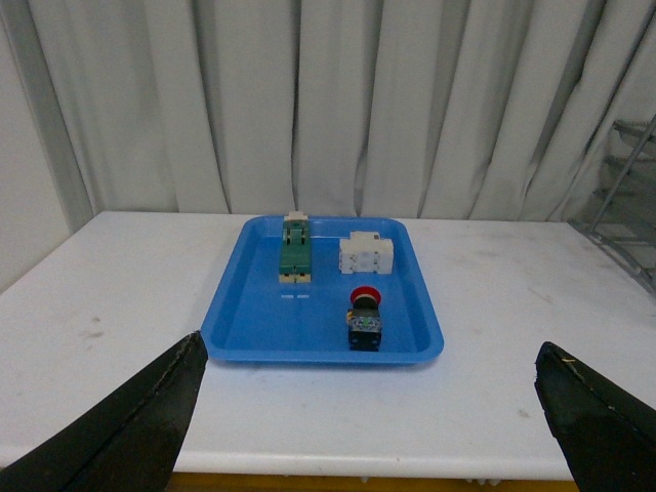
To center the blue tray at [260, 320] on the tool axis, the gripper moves 9 centimetres left and 26 centimetres down.
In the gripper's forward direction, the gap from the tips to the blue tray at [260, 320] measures 32 centimetres.
